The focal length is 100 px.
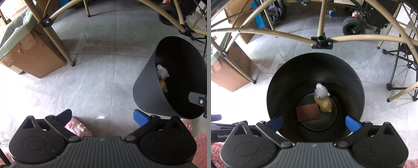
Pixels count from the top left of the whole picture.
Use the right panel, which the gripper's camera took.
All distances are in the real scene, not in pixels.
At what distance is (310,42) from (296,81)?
0.488 feet

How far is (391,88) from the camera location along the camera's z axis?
0.452 meters

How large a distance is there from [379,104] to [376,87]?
0.323 feet

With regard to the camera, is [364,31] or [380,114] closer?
[380,114]

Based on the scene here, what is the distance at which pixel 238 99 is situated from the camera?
19.62 inches

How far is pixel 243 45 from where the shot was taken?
674mm

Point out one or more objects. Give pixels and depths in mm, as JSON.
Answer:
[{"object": "wheeled cart", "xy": [353, 25], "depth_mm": 505}, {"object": "black round bin", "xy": [290, 72], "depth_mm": 254}]

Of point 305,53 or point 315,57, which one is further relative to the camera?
point 305,53

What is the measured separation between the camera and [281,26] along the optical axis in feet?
2.321

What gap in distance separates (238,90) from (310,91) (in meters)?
0.526

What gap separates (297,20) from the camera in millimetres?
725

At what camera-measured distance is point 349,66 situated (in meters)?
0.212

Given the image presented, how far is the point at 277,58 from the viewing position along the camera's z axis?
57.4 cm

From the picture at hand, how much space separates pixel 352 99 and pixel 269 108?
0.213 metres

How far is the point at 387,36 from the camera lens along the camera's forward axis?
0.436 feet

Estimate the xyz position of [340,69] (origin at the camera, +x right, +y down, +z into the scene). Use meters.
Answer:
(0.069, -0.063, 0.249)

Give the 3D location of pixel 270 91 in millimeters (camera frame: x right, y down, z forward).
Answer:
(-104, -5, 208)
